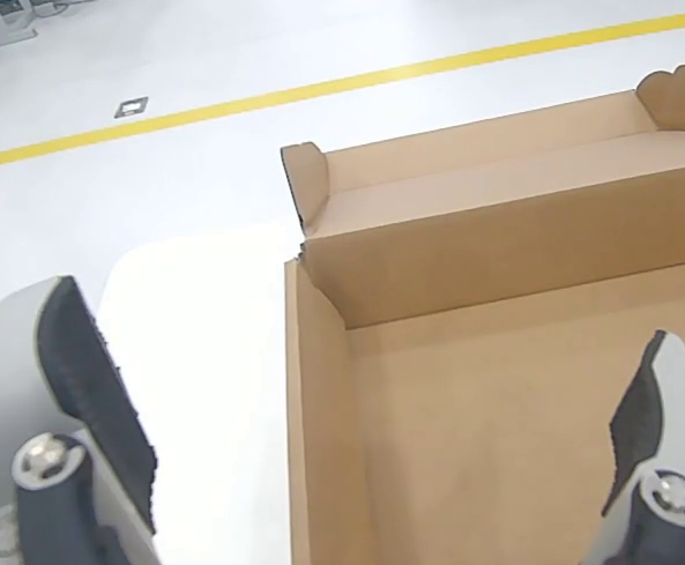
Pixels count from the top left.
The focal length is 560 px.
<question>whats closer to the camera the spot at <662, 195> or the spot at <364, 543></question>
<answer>The spot at <364, 543>.</answer>
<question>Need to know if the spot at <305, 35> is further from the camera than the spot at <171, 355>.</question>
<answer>Yes.</answer>
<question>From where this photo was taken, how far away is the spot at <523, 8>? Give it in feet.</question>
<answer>About 7.0 feet.</answer>
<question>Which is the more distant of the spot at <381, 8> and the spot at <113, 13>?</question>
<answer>The spot at <113, 13>.</answer>
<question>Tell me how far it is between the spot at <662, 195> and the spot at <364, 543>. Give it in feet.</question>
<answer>About 0.8 feet.</answer>
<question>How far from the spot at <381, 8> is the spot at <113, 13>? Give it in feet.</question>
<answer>About 5.0 feet.</answer>
